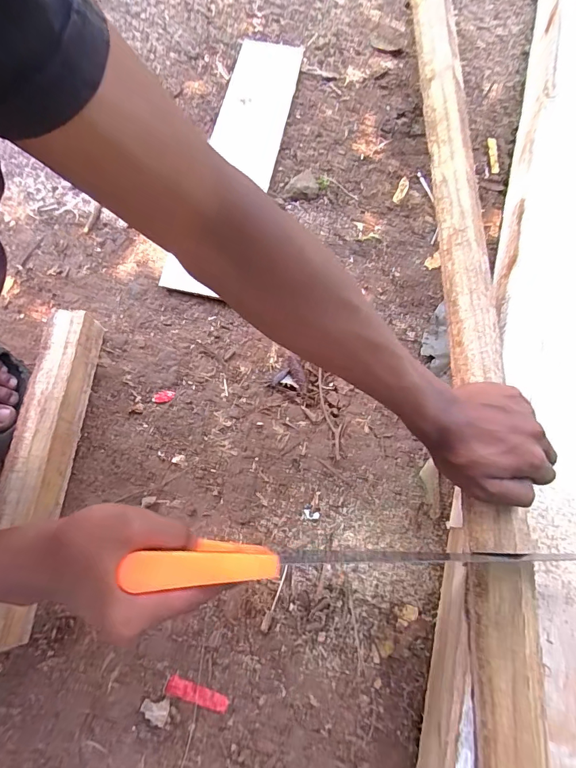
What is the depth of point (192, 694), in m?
0.372
